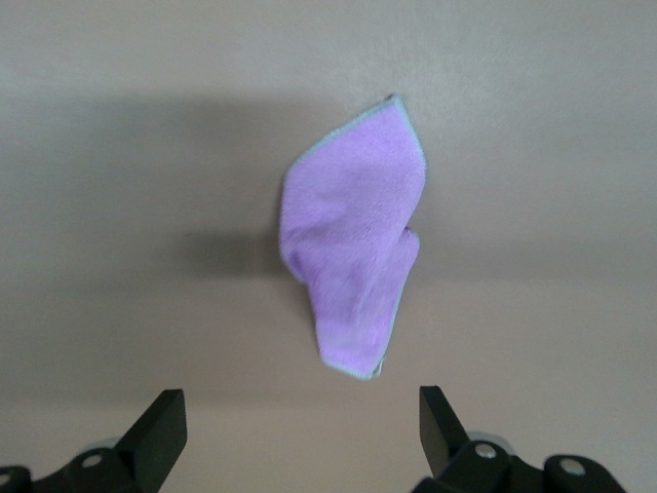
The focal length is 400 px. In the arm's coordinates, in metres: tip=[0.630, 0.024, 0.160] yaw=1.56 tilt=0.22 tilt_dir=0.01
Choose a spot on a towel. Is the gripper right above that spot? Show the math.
Towel: at (352, 190)
Spot straight below the gripper: (313, 269)
Error right in the picture: about 0.029 m
Error up in the picture: about 0.055 m
Picture right, in the arm's axes = (cos(yaw), sin(yaw)) = (cos(1.56), sin(1.56)) = (0.011, 1.000)
Picture up, in the arm's axes = (-sin(yaw), cos(yaw)) = (-1.000, 0.011)
Move = error right * picture right + error up * picture up = 0.029 * (0.011, 1.000) + 0.055 * (-1.000, 0.011) = (-0.055, 0.030) m
Goal = tip + move = (0.630, 0.024) + (-0.055, 0.030) = (0.575, 0.054) m
Distance to move = sqrt((-0.055)^2 + 0.030^2) = 0.063 m
Lined up (within 0.02 m)? 0.063 >= 0.02, so no
